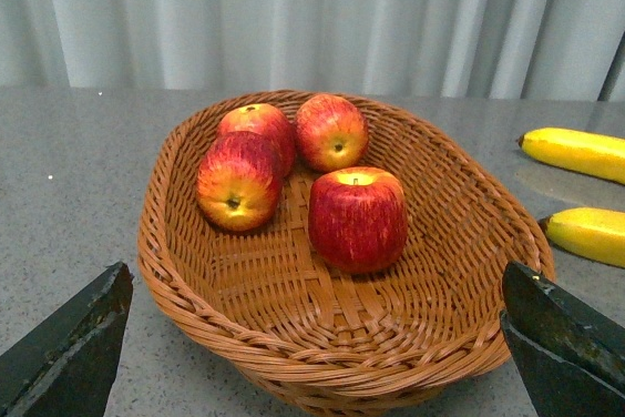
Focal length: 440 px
the apple at 357,216 lateral side:
Right
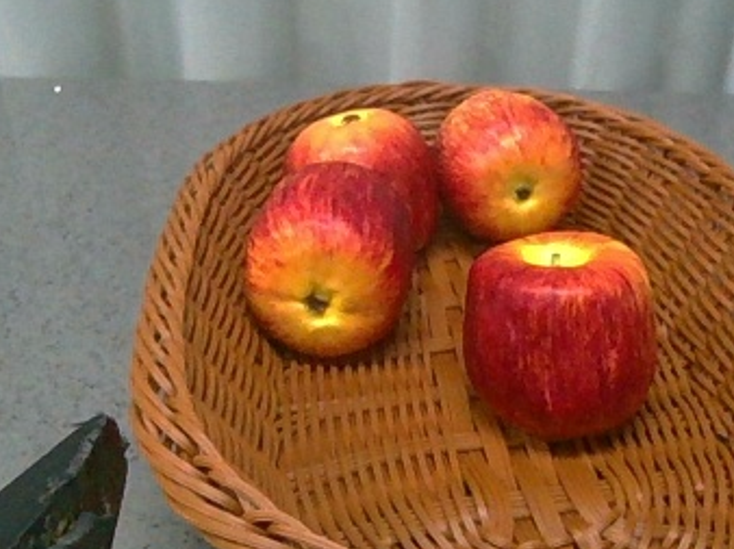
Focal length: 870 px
the apple at 559,333 lateral side:
Right
